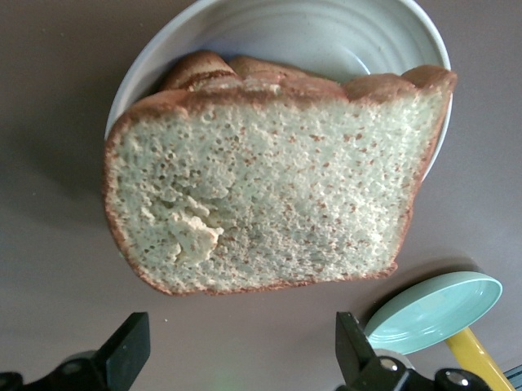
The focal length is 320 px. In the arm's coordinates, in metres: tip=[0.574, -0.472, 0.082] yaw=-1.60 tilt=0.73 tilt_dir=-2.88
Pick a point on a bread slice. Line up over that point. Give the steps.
Bread slice: pixel (265, 183)
Going straight down, the gripper lands at: (218, 207)
Gap right in the picture ≈ 0.017 m
Gap up in the picture ≈ 0.077 m
Picture right, in the arm's axes = (cos(yaw), sin(yaw)) = (cos(-1.60), sin(-1.60)) = (-0.029, -1.000)
Picture up, in the arm's axes = (-sin(yaw), cos(yaw)) = (1.000, -0.029)
Move = gap right × picture right + gap up × picture up = 0.017 × (-0.029, -1.000) + 0.077 × (1.000, -0.029) = (0.077, -0.019) m
Goal = tip + move = (0.574, -0.472) + (0.077, -0.019) = (0.651, -0.491) m
Distance to move = √(0.077² + (-0.019)²) = 0.079 m
Lined up to begin with (within 0.02 m)? 0.079 ≥ 0.02, so no
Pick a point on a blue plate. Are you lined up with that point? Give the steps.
Blue plate: pixel (434, 309)
Going straight down, the gripper lands at: (218, 207)
Gap right in the picture ≈ 0.282 m
Gap up in the picture ≈ -0.284 m
Picture right, in the arm's axes = (cos(yaw), sin(yaw)) = (cos(-1.60), sin(-1.60)) = (-0.029, -1.000)
Picture up, in the arm's axes = (-sin(yaw), cos(yaw)) = (1.000, -0.029)
Move = gap right × picture right + gap up × picture up = 0.282 × (-0.029, -1.000) + (-0.284) × (1.000, -0.029) = (-0.292, -0.274) m
Goal = tip + move = (0.574, -0.472) + (-0.292, -0.274) = (0.282, -0.746) m
Distance to move = √((-0.292)² + (-0.274)²) = 0.400 m
Lined up (within 0.02 m)? 0.400 ≥ 0.02, so no
